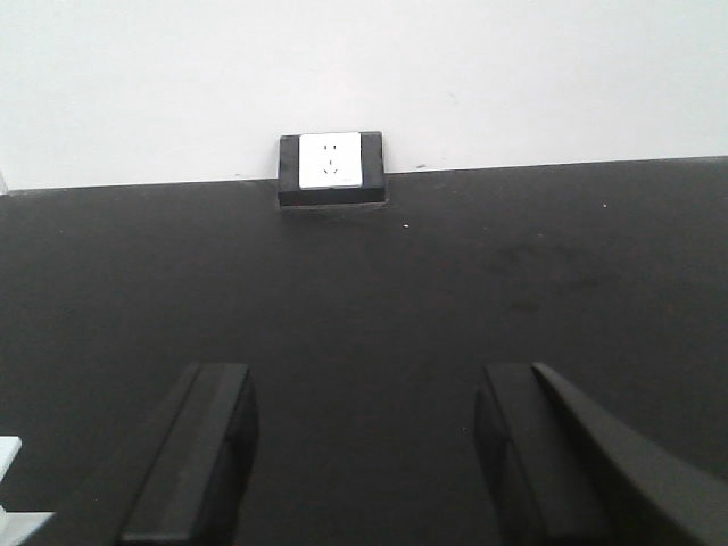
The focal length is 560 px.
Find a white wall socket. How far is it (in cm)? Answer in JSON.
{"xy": [330, 156], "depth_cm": 76.8}
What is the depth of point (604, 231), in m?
0.677
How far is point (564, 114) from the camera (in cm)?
78.8
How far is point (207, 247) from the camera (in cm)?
69.4
